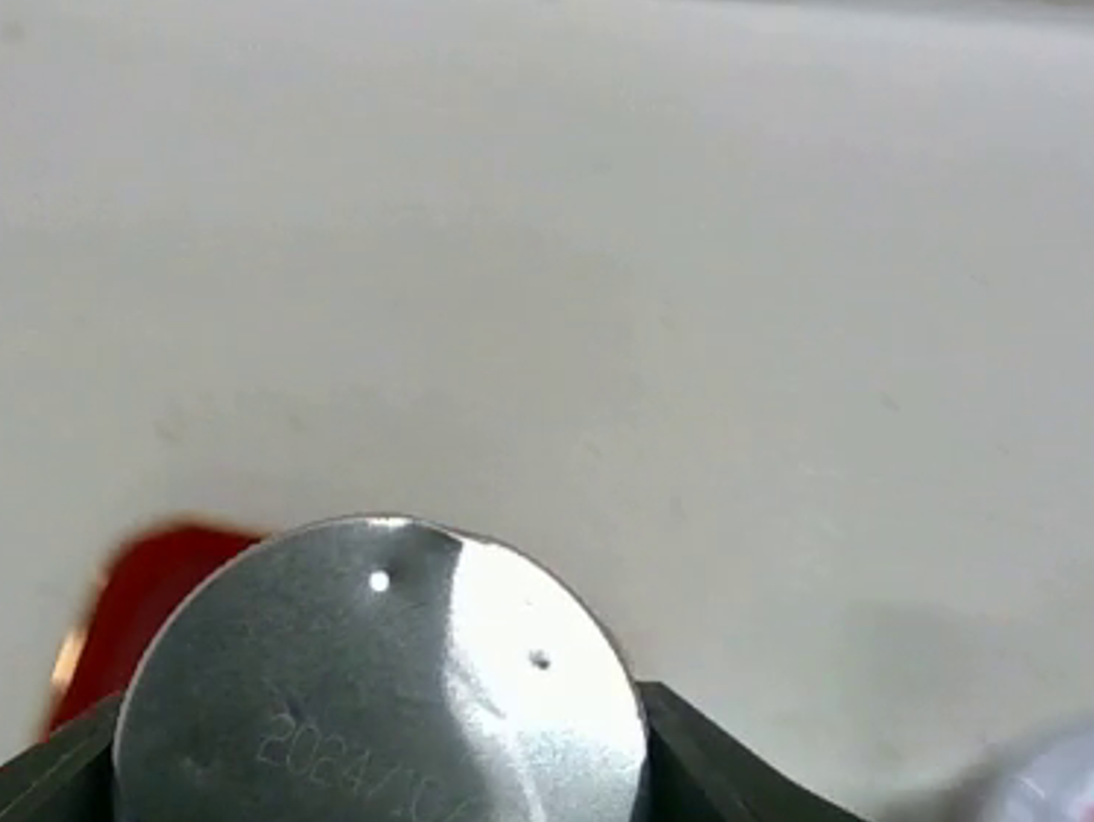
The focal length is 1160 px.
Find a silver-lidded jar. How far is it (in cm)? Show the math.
Position in the image: (381, 744)
Endpoints: (118, 788), (644, 788)
Size in the image = 644 − 118 = 526 px
Physical size ≈ 5.4 cm
Depth = focal length × physical size ÷ size in the image = 1160 × 5.4 ÷ 526 = 11.9 cm
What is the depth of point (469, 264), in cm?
40.6
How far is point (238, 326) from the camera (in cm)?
40.7
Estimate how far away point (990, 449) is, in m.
0.36
